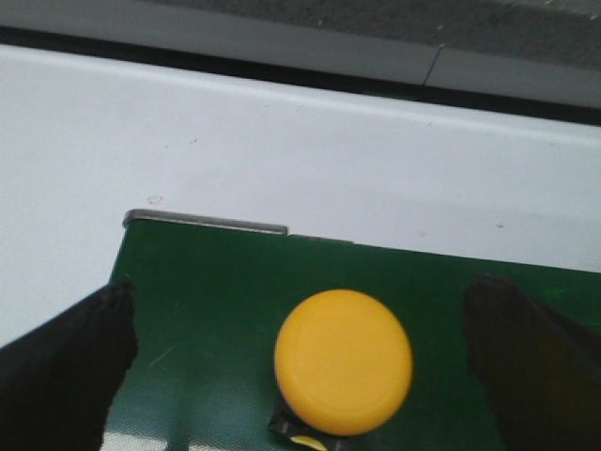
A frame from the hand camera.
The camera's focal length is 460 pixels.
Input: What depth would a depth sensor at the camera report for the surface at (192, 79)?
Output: Approximately 35.7 centimetres.
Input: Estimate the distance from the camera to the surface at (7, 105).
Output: Approximately 33.1 centimetres.
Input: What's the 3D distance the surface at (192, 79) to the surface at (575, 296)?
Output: Approximately 29.0 centimetres.
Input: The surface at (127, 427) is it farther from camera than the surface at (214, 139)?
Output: Nope.
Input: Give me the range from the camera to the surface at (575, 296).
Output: Approximately 22.0 centimetres.
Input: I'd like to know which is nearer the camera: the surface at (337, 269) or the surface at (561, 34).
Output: The surface at (337, 269).
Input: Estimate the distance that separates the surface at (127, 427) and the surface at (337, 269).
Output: Approximately 10.7 centimetres.
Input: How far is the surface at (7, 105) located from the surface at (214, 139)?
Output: Approximately 14.8 centimetres.
